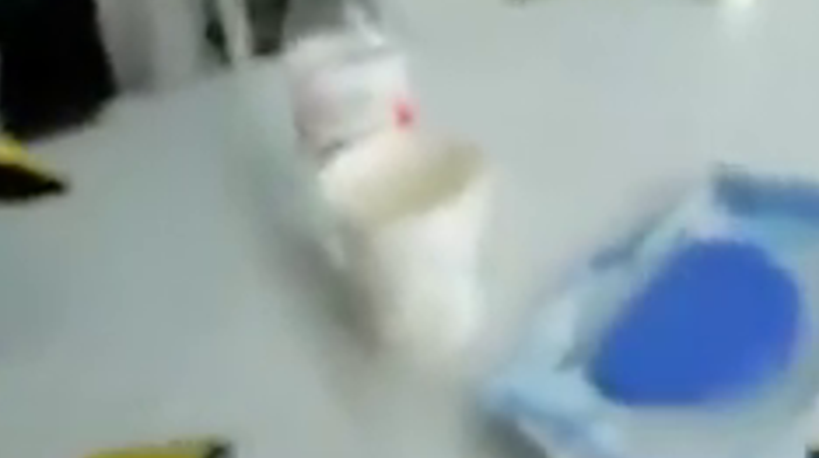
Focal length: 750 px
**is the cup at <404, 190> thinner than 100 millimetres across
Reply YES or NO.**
YES

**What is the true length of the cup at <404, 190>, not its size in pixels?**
96 millimetres

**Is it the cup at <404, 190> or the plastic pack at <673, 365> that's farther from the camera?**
the cup

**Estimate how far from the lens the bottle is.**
315 millimetres

